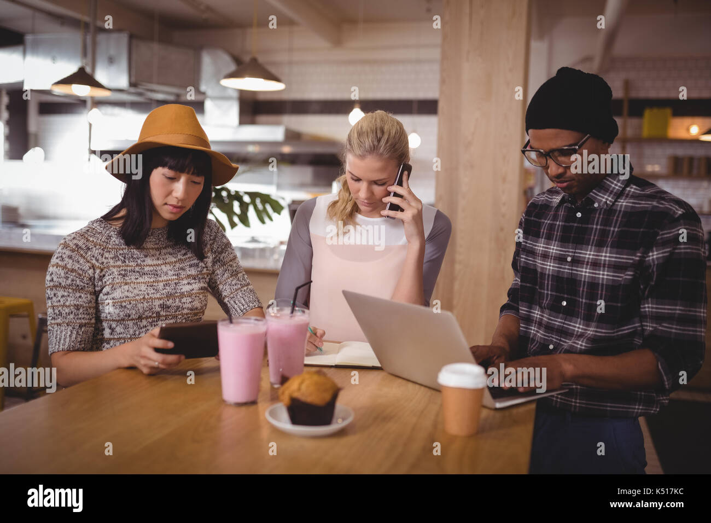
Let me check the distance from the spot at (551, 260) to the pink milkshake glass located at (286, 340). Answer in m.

0.64

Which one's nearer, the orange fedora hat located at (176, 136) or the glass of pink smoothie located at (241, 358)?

glass of pink smoothie

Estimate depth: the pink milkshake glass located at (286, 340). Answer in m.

1.64

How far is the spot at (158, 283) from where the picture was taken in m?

1.99

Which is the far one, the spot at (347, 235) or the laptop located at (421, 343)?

spot at (347, 235)

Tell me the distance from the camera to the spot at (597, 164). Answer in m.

1.82

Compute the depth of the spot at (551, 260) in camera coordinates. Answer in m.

1.92

